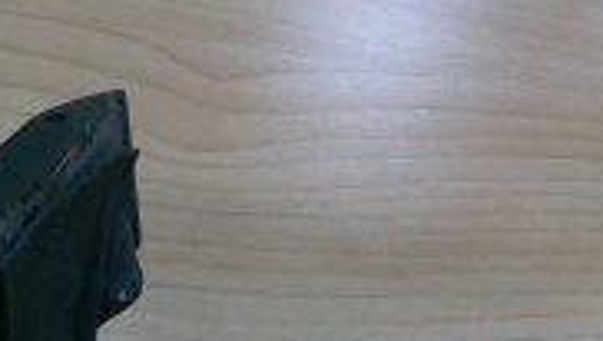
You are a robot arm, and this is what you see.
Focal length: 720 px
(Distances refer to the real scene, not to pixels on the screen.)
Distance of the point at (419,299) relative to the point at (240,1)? Somewhere around 10.0 cm.
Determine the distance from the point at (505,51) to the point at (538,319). Best guess: 9.4 cm.
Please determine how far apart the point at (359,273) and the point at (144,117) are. Approximately 5.9 cm.
